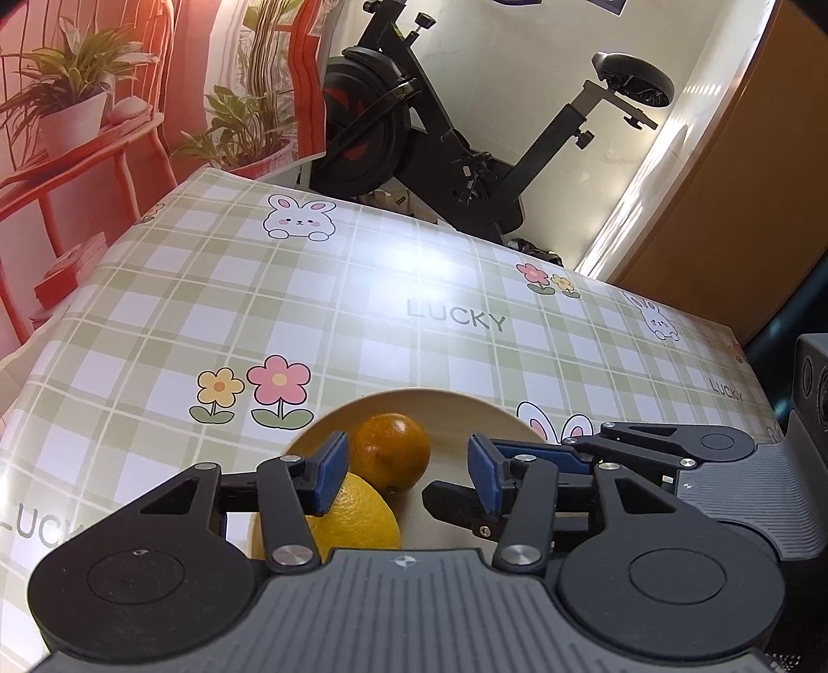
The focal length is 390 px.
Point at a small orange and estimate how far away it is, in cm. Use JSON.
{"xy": [389, 449], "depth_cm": 18.3}
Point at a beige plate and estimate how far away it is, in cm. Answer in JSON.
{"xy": [449, 417], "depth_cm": 23.0}
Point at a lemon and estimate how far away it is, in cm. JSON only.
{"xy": [357, 520], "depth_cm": 14.7}
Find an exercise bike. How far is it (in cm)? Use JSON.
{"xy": [378, 80], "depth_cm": 87.2}
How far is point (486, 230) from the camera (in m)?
1.04
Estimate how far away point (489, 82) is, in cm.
99.6
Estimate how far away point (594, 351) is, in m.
0.35
